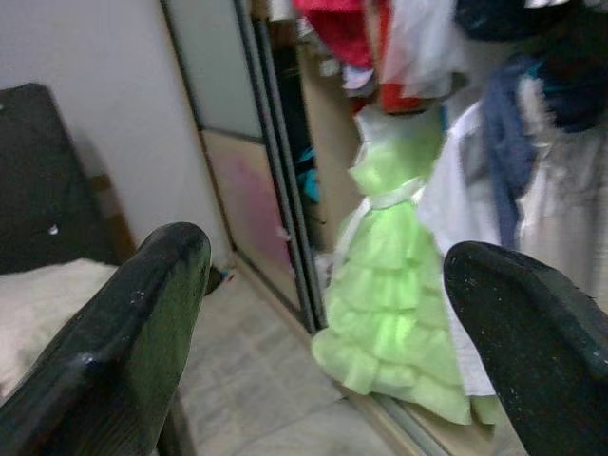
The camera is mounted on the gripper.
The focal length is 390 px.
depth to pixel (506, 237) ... 54 cm
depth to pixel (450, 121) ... 65 cm
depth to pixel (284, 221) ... 108 cm
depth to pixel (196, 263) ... 9 cm
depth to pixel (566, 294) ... 7 cm
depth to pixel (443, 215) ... 62 cm
